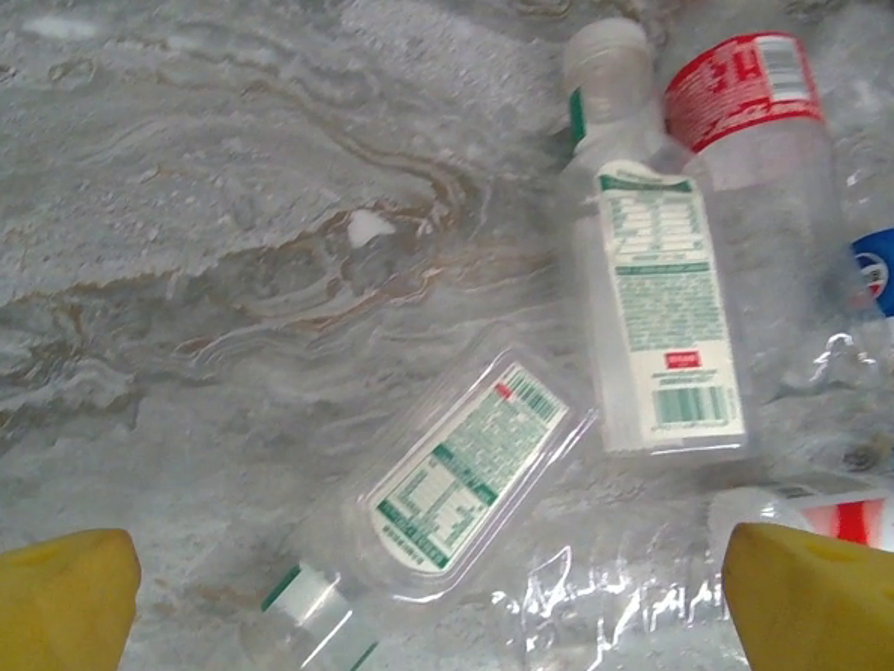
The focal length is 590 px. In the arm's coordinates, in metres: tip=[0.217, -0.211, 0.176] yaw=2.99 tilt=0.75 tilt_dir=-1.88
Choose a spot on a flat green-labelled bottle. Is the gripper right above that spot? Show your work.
Flat green-labelled bottle: at (465, 473)
Spot straight below the gripper: (384, 536)
Gap right in the picture ≈ 0.026 m
Gap up in the picture ≈ 0.020 m
Picture right, in the arm's axes = (cos(yaw), sin(yaw)) = (cos(2.99), sin(2.99)) = (-0.989, 0.151)
Picture up, in the arm's axes = (-sin(yaw), cos(yaw)) = (-0.151, -0.989)
Move = gap right * picture right + gap up * picture up = 0.026 * (-0.989, 0.151) + 0.020 * (-0.151, -0.989) = (-0.029, -0.016) m
Goal = tip + move = (0.217, -0.211) + (-0.029, -0.016) = (0.188, -0.227) m
Length of the move = sqrt((-0.029)^2 + (-0.016)^2) = 0.033 m
Lined up (within 0.02 m)? 0.033 >= 0.02, so no
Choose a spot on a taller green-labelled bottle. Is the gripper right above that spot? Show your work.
Taller green-labelled bottle: at (656, 307)
Spot straight below the gripper: (384, 536)
Gap right in the picture ≈ 0.102 m
Gap up in the picture ≈ 0.082 m
Picture right, in the arm's axes = (cos(yaw), sin(yaw)) = (cos(2.99), sin(2.99)) = (-0.989, 0.151)
Picture up, in the arm's axes = (-sin(yaw), cos(yaw)) = (-0.151, -0.989)
Move = gap right * picture right + gap up * picture up = 0.102 * (-0.989, 0.151) + 0.082 * (-0.151, -0.989) = (-0.113, -0.066) m
Goal = tip + move = (0.217, -0.211) + (-0.113, -0.066) = (0.104, -0.277) m
Length of the move = sqrt((-0.113)^2 + (-0.066)^2) = 0.131 m
Lined up (within 0.02 m)? 0.131 >= 0.02, so no
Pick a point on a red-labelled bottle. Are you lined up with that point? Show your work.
Red-labelled bottle: at (751, 104)
Spot straight below the gripper: (384, 536)
Gap right in the picture ≈ 0.156 m
Gap up in the picture ≈ 0.177 m
Picture right, in the arm's axes = (cos(yaw), sin(yaw)) = (cos(2.99), sin(2.99)) = (-0.989, 0.151)
Picture up, in the arm's axes = (-sin(yaw), cos(yaw)) = (-0.151, -0.989)
Move = gap right * picture right + gap up * picture up = 0.156 * (-0.989, 0.151) + 0.177 * (-0.151, -0.989) = (-0.181, -0.151) m
Goal = tip + move = (0.217, -0.211) + (-0.181, -0.151) = (0.036, -0.362) m
Length of the move = sqrt((-0.181)^2 + (-0.151)^2) = 0.236 m
Lined up (within 0.02 m)? 0.236 >= 0.02, so no
